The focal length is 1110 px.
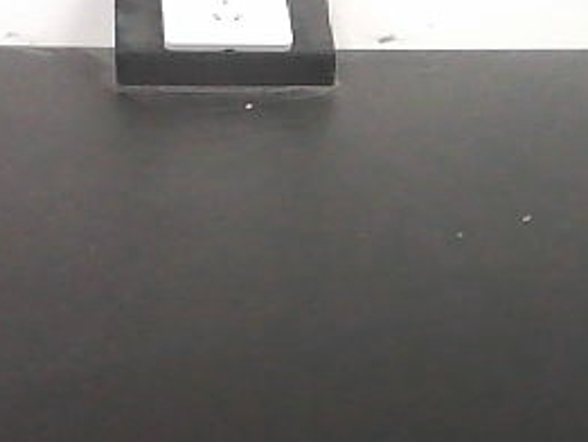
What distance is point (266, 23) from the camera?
759 mm

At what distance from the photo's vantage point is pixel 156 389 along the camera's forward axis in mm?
425

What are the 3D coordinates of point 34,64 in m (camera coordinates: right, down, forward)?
(-0.178, -0.107, 0.775)

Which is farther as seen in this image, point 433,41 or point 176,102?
point 433,41

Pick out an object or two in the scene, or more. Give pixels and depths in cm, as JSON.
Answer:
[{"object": "white socket plate", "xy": [224, 16], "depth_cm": 75.5}]

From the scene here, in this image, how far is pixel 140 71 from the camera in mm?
741

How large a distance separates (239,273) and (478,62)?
15.37 inches

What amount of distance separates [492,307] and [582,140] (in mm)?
236

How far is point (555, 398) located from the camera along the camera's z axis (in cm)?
43.1

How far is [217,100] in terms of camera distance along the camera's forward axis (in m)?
0.728

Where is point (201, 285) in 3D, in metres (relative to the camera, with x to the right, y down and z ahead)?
(-0.042, 0.029, 0.502)

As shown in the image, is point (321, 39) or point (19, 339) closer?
point (19, 339)

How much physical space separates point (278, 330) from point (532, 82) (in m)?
0.400

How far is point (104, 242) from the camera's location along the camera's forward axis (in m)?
0.536

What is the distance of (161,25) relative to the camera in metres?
0.746

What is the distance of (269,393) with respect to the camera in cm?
42.5

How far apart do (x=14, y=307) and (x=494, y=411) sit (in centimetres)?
20.8
